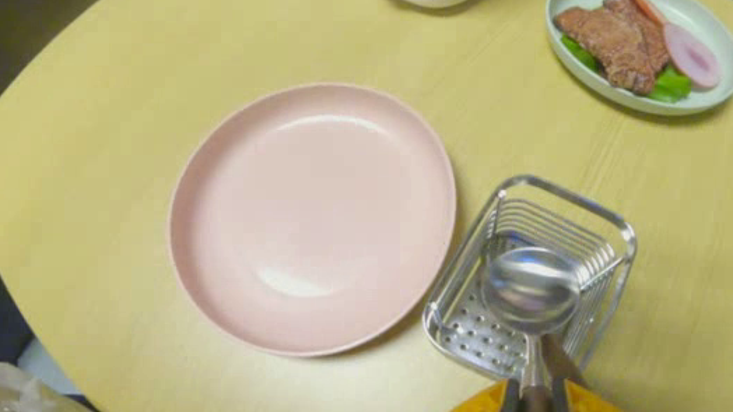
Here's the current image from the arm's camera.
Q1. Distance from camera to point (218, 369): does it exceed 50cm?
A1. no

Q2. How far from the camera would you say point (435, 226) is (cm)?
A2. 29cm

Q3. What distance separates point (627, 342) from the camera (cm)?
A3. 25cm

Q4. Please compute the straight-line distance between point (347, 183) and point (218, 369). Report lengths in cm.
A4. 18cm

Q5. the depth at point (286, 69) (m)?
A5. 0.40m

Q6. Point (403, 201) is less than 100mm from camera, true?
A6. no

